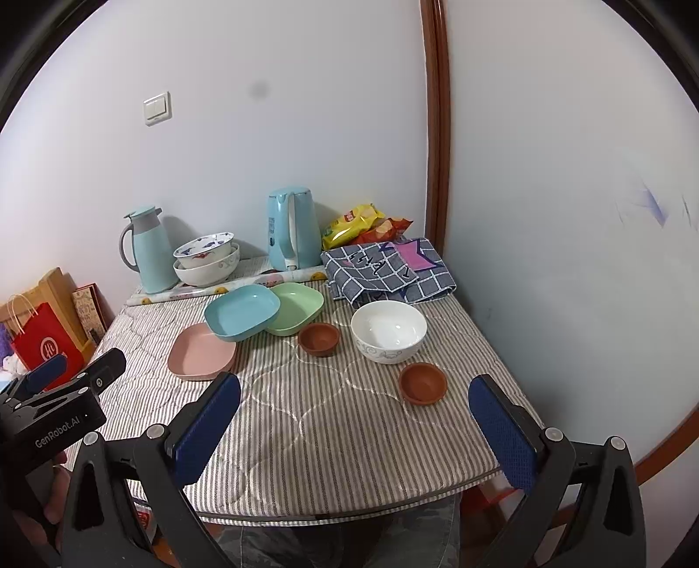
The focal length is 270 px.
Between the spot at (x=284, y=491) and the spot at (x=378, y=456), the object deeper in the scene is the spot at (x=378, y=456).
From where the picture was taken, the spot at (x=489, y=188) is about 21.4 in away.
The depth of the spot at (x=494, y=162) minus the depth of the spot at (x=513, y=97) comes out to 5.4 in.
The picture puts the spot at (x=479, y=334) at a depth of 19.1 in.
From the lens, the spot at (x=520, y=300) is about 19.9 in away.
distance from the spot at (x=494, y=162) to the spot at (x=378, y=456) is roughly 24.3 in
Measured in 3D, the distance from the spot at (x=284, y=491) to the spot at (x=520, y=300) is 22.1 in.
